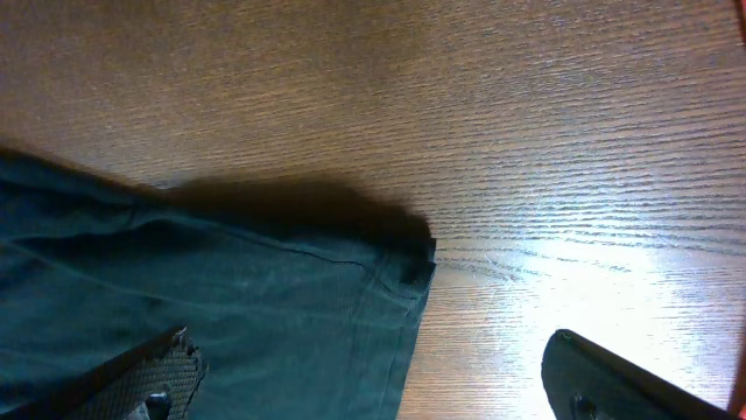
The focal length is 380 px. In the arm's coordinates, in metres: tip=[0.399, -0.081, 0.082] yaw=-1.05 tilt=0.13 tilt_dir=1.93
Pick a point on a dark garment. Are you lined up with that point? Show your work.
Dark garment: at (296, 301)
Where the gripper would land: (395, 207)
Error right in the picture: about -0.051 m
Error up in the picture: about -0.056 m
Picture right, in the arm's axes = (cos(yaw), sin(yaw)) = (cos(-1.05), sin(-1.05)) = (0.498, -0.867)
Picture up, in the arm's axes = (-sin(yaw), cos(yaw)) = (0.867, 0.498)
Move = error right * picture right + error up * picture up = -0.051 * (0.498, -0.867) + (-0.056) * (0.867, 0.498) = (-0.074, 0.016) m
Target = tip + move = (0.399, -0.081) + (-0.074, 0.016) = (0.325, -0.065) m
Length of the move = sqrt((-0.074)^2 + 0.016^2) = 0.076 m
Lined up (within 0.02 m)? 0.076 >= 0.02, so no
